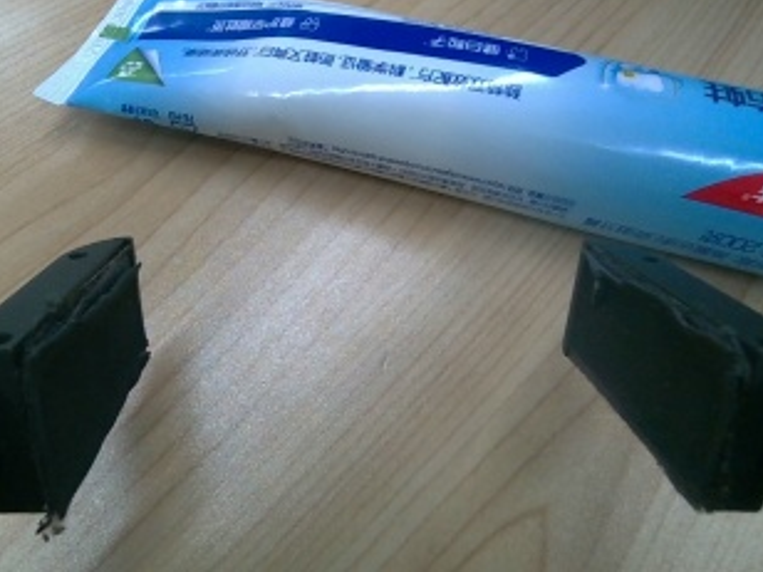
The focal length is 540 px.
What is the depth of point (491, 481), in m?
0.109
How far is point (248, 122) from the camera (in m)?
0.125
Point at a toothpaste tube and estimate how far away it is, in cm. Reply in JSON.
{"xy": [687, 167], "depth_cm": 10.7}
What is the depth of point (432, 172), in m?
0.123
